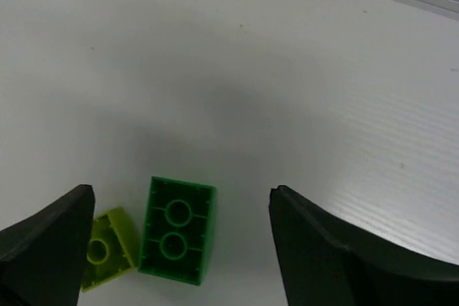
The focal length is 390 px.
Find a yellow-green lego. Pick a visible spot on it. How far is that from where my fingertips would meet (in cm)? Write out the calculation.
Where the fingertips would meet: at (181, 194), depth ≈ 14.9 cm
Yellow-green lego: at (114, 241), depth ≈ 19.6 cm
Forward = object depth − fingertip depth = 19.6 − 14.9 = 4.7 cm
Right of the fingertips ≈ -3.5 cm
Down from the fingertips ≈ 3.1 cm
Total distance = √(forward² + right² + down²) = √(4.7² + (-3.5)² + 3.1²) = 6.6 cm
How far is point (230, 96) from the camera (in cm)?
20.4
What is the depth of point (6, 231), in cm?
9.8
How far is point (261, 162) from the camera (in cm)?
19.9
